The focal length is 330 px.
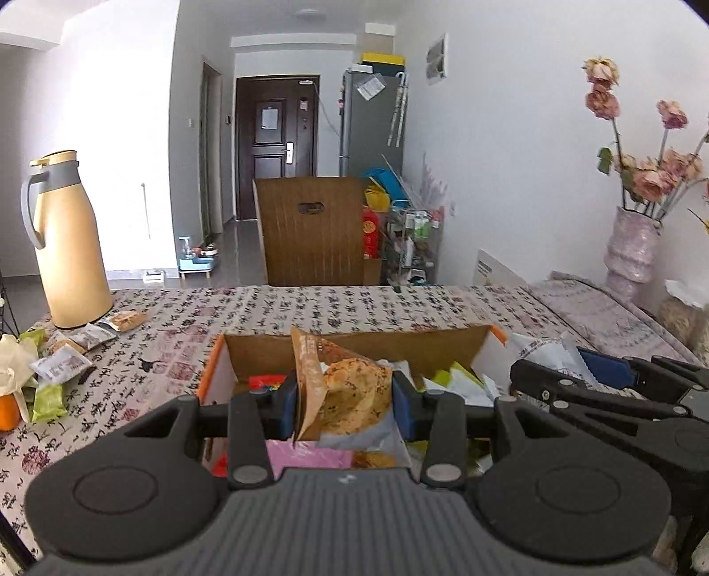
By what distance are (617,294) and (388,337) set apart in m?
0.605

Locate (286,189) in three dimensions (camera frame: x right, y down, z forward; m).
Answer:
(-0.213, -0.370, 1.091)

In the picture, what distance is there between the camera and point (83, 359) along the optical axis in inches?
13.71

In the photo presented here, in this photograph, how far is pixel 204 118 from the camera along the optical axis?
9.986ft

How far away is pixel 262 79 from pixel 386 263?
349.0 centimetres

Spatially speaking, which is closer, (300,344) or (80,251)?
(300,344)

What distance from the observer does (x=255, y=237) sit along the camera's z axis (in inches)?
145.79

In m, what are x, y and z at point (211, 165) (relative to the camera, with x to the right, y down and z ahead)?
(-1.605, -1.527, 3.427)

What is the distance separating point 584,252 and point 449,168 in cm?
121.4

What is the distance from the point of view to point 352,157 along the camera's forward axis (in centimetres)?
281.9

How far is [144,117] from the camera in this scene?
1993 millimetres

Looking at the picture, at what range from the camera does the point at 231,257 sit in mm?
3056

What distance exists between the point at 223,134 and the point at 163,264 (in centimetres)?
205.1

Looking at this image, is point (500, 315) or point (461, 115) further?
point (461, 115)

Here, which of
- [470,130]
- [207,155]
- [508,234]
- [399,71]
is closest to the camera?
[508,234]

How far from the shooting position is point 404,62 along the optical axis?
8.280 ft

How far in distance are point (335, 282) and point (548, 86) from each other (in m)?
1.132

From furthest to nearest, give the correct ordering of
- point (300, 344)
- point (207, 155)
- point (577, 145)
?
point (207, 155) → point (577, 145) → point (300, 344)

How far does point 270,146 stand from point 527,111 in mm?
3892

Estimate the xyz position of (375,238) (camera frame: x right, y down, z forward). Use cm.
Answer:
(16.0, -34.3, 194.0)

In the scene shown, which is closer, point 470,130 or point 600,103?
point 600,103

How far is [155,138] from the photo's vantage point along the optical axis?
6.862 ft

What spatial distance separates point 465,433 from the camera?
2.96 inches
